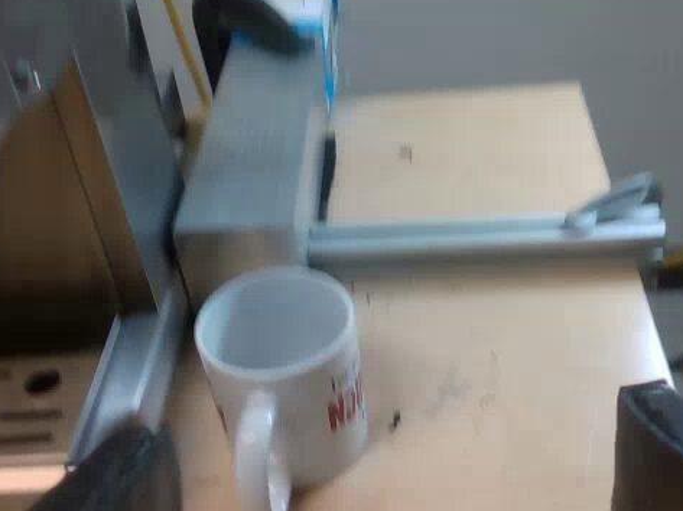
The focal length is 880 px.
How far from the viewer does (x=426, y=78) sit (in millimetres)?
1419

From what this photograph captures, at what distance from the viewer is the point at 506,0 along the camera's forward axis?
132.6 cm

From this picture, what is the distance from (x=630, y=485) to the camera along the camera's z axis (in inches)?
4.25

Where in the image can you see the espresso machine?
(25, 127)

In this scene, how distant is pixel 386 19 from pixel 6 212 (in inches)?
38.44

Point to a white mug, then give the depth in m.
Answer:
(289, 387), 0.426 m

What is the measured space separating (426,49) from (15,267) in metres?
0.992

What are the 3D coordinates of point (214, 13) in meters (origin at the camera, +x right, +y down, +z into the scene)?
(-0.110, -0.211, 0.780)

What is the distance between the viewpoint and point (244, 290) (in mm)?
478

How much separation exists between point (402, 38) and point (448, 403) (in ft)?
3.163

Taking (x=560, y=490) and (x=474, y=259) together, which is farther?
(x=474, y=259)

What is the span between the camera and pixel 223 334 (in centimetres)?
47.5

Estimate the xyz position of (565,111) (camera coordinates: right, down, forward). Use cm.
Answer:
(19.4, -12.5, 76.3)

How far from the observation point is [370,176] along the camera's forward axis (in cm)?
71.5

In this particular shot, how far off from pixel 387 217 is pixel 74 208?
25.8 centimetres

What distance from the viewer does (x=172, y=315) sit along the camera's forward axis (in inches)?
21.36

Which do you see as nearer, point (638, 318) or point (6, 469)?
point (6, 469)

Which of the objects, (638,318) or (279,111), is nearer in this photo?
(638,318)

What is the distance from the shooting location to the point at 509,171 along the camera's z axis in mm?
701
